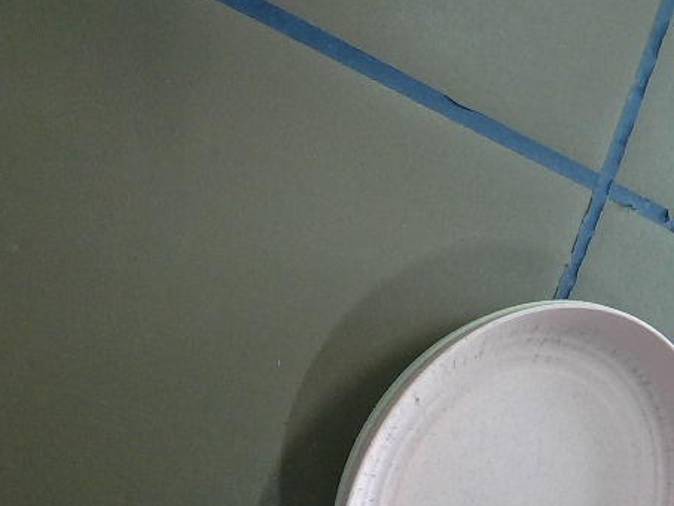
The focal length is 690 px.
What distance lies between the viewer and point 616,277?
0.386m

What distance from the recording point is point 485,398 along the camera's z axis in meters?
0.355

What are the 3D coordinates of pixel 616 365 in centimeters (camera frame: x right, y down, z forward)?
(15.1, 6.1, 37.1)

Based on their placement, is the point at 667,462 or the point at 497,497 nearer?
the point at 497,497

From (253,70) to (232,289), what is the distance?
10.0 centimetres

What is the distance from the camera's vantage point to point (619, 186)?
38.1 cm

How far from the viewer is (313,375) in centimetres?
33.5

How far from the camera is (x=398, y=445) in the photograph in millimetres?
338

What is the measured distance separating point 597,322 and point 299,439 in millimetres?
161

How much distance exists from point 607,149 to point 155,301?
25.1 cm

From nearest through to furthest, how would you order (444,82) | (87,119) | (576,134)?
(87,119), (444,82), (576,134)

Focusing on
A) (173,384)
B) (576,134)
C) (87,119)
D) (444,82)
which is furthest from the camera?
(576,134)

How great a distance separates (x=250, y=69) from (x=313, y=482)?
0.199m

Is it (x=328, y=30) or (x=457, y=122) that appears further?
(x=457, y=122)

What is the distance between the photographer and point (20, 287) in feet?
0.959

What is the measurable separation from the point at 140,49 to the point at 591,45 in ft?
0.760

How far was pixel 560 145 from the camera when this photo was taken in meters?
0.367

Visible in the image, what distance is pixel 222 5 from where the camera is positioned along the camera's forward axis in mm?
308

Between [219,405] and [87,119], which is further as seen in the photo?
[219,405]

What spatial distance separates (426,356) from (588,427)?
118 millimetres

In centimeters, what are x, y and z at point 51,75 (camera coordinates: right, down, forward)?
(-11.9, -7.4, 28.9)

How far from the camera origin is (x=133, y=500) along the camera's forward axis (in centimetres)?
31.4

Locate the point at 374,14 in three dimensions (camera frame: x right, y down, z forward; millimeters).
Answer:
(18, -114, 330)
